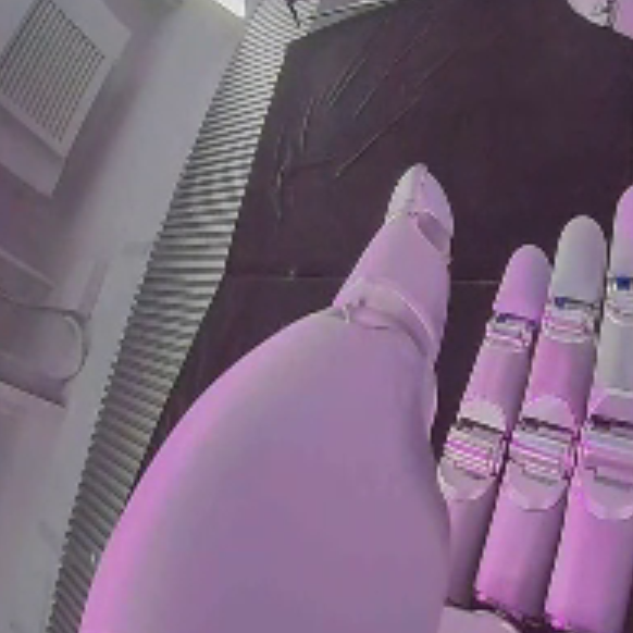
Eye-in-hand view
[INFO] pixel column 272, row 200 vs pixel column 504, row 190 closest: Pixel column 504, row 190.
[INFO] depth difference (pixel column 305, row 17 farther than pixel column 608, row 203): 75.7 cm.
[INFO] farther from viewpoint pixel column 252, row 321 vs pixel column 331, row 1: Pixel column 331, row 1.
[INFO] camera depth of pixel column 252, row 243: 117.9 cm.
